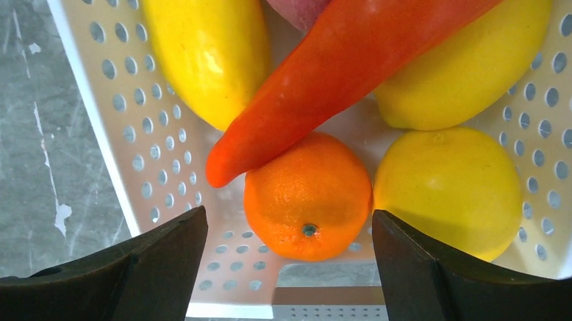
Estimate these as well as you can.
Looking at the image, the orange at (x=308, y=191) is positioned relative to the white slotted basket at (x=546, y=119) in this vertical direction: down.
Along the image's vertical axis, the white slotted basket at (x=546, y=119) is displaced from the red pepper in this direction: down.
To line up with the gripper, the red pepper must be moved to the left in this image.
